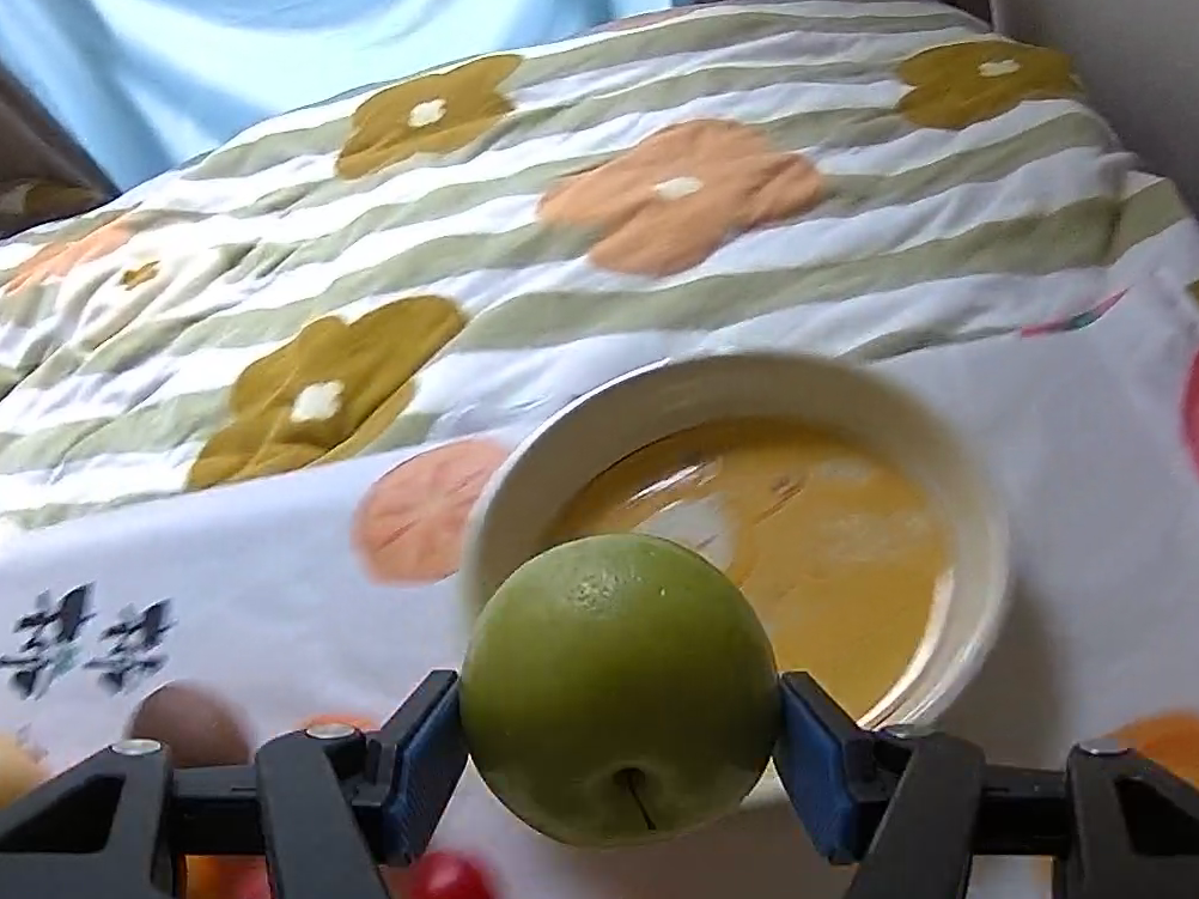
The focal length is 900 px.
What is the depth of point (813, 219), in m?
0.813
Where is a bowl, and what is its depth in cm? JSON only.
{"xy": [984, 510], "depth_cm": 30.2}
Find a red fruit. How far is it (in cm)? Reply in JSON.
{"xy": [451, 887], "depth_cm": 26.3}
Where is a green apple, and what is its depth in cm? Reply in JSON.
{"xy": [619, 678], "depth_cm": 12.1}
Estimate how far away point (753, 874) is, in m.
0.268
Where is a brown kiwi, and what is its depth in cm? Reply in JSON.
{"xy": [188, 720], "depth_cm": 31.9}
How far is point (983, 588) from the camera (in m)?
0.286
